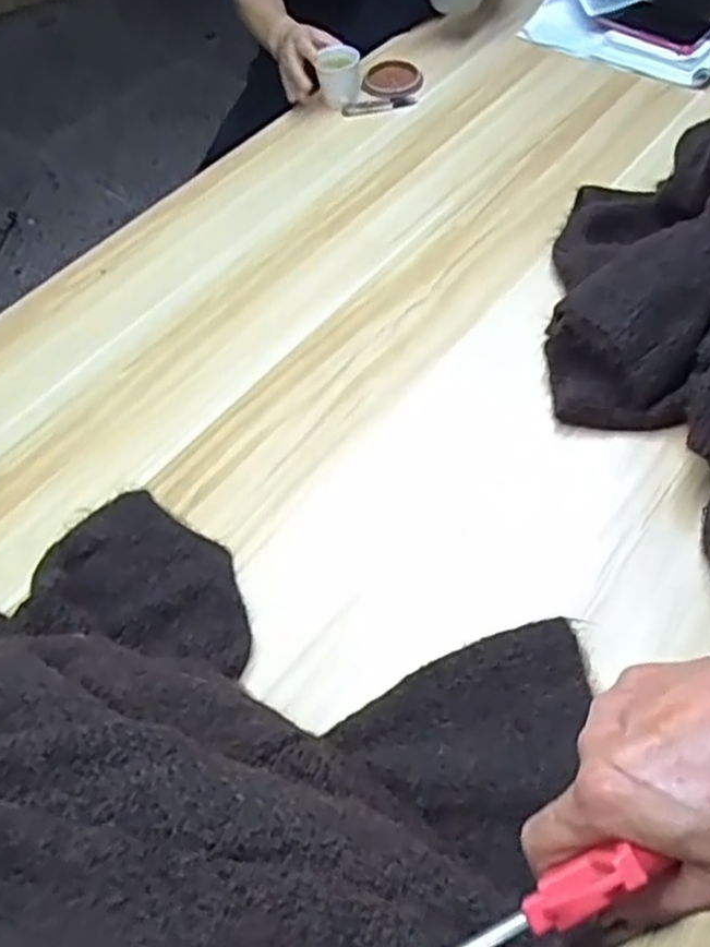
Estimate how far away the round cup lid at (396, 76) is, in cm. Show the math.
Opposite edges: (362, 82), (422, 75)
Actual size ≈ 8.4 cm
Apparent size = √((422 − 362)² + (82 − 75)²) = 60 px
Focal length ≈ 780 px
Depth = focal length × actual size ÷ apparent size = 780 × 8.4 ÷ 60 = 109.2 cm
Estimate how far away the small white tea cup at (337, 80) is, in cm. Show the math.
Opposite edges: (337, 42), (337, 110)
Actual size ≈ 9.1 cm
Apparent size = 110 − 42 = 68 px
Depth = focal length × actual size ÷ apparent size = 780 × 9.1 ÷ 68 = 104.4 cm
